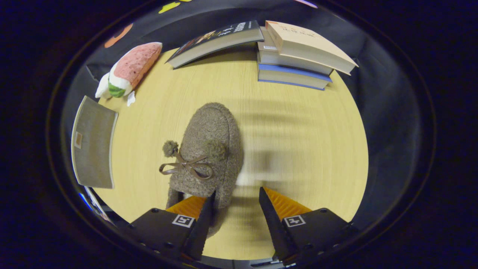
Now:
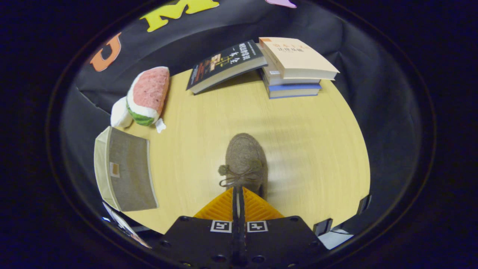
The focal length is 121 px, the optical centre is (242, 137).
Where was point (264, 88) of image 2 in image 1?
[255, 69]
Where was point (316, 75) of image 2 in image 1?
[324, 60]
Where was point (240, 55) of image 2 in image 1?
[233, 29]
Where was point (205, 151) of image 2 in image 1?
[158, 135]
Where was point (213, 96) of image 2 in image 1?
[191, 72]
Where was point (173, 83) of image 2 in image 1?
[161, 58]
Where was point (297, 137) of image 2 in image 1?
[281, 136]
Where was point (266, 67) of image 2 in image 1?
[261, 42]
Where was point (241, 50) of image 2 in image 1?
[237, 26]
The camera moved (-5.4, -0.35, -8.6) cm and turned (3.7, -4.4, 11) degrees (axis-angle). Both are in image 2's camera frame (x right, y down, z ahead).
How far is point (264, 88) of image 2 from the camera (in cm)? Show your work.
In image 1: (255, 69)
Lens distortion: too large to triangulate
Depth by eye ≈ 34.4 cm
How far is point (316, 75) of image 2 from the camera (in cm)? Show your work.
In image 1: (324, 60)
Lens distortion: too large to triangulate
Depth by eye ≈ 21.6 cm
